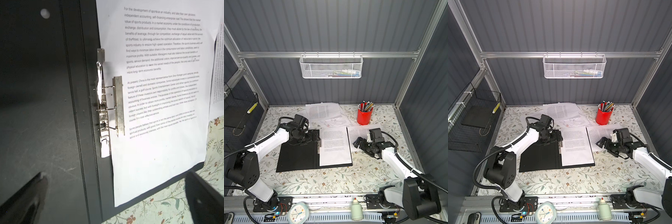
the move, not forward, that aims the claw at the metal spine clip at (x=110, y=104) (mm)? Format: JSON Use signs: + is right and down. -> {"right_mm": -5, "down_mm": -2}
